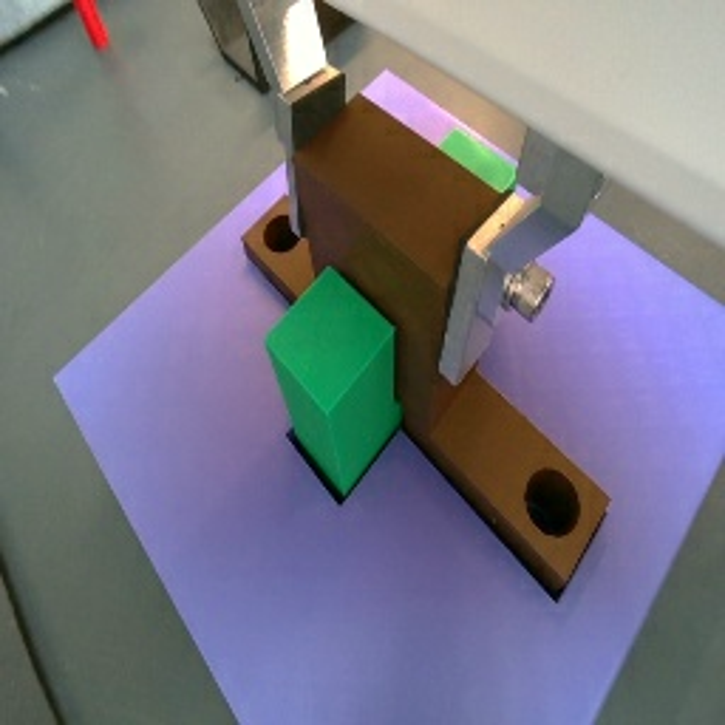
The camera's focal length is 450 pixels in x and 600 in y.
Question: Is the spot at pixel (205,128) more in the foreground than the spot at pixel (126,539)?
Answer: No

Question: The spot at pixel (188,318) is how far from the camera? Reply in plain English.
Answer: It's 0.216m away.

Question: Report the depth value at the spot at pixel (242,114). Reply in plain English.
Answer: I'd estimate 0.359m.

Question: Report the depth value at the spot at pixel (278,440). Reply in plain English.
Answer: The spot at pixel (278,440) sits about 0.188m away.

Question: i need the depth for the spot at pixel (287,502)
Reply in plain English.
Answer: It's about 0.177m away.

